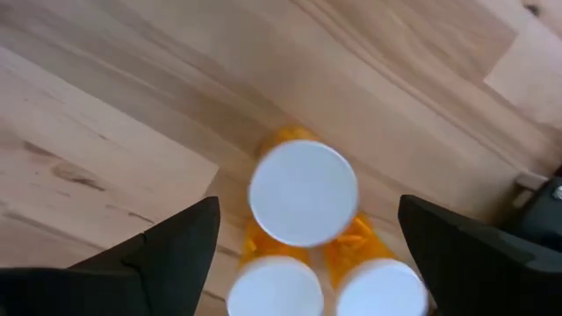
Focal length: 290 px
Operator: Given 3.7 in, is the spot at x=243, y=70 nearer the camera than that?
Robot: Nope
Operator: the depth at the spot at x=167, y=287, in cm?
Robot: The depth is 6.8 cm.
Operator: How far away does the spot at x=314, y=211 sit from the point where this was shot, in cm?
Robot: Roughly 12.0 cm from the viewpoint.
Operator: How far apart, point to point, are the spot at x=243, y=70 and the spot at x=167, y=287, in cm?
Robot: approx 12.7 cm
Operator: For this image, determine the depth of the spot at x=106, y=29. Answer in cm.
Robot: About 15.4 cm.
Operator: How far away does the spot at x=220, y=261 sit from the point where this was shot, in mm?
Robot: The depth is 198 mm.
